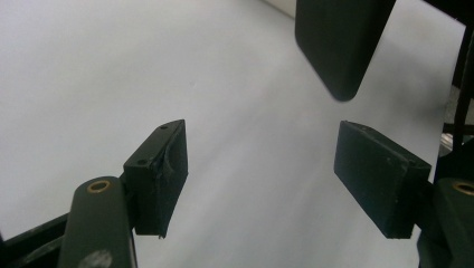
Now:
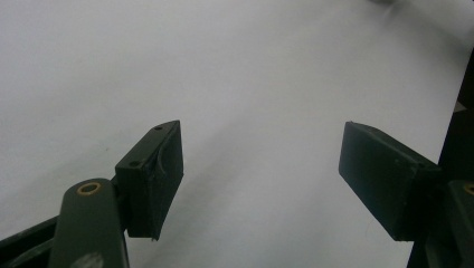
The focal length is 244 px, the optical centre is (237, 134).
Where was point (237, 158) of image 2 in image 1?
out of view
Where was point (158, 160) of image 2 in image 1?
on the gripper
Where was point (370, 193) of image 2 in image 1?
on the gripper
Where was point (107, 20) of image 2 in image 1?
[68, 158]
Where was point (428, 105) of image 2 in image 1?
hidden
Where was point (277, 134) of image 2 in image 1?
[254, 252]
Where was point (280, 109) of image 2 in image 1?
[255, 220]
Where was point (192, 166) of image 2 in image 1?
out of view
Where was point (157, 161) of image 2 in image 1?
on the gripper
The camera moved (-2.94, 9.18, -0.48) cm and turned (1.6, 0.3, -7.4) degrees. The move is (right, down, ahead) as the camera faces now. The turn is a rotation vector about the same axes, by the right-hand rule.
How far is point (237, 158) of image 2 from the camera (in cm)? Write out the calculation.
In image 1: out of view, so can't triangulate
Estimated depth ≈ 16.0 cm
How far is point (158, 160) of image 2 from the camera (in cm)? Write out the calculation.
In image 1: it moves with the camera, so can't triangulate
Estimated depth ≈ 7.6 cm
